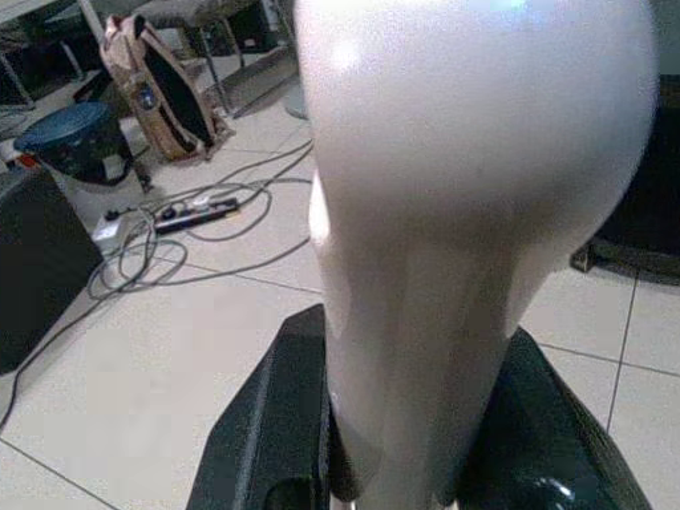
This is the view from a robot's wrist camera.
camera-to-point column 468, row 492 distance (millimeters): 70
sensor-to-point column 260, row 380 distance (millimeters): 70
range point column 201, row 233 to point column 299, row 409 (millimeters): 1367
